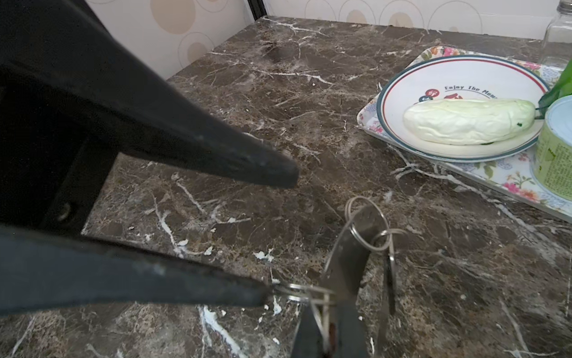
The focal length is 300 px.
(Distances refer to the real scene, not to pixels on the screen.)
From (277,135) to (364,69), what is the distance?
191mm

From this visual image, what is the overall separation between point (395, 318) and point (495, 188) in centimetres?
15.3

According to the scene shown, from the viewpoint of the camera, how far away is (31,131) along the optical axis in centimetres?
9.9

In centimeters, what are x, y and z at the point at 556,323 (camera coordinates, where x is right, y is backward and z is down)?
(19.8, -20.2, 9.9)

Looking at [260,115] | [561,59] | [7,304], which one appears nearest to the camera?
[7,304]

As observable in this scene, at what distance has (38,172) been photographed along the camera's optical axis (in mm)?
106

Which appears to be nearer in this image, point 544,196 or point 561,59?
point 544,196

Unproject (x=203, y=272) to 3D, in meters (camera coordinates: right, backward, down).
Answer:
(-0.019, -0.078, 0.020)

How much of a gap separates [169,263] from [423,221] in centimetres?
26.6

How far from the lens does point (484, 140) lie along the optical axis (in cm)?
28.5

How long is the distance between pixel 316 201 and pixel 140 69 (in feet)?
0.920

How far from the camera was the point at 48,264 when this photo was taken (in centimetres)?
6.9

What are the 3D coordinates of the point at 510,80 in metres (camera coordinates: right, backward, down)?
(0.288, -0.339, -0.117)

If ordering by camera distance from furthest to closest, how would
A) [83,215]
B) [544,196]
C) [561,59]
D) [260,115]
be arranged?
1. [260,115]
2. [561,59]
3. [544,196]
4. [83,215]

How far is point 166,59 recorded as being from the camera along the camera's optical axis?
740mm

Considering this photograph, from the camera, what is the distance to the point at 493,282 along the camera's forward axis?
0.763 ft

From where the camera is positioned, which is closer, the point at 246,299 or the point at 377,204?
the point at 246,299

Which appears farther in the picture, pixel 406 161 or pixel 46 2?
pixel 406 161

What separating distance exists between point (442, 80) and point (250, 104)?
31.3 cm

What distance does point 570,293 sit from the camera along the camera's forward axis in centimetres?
20.8

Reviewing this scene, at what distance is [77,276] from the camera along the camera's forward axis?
0.232ft

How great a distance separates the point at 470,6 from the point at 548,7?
119mm

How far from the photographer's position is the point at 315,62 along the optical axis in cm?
55.5
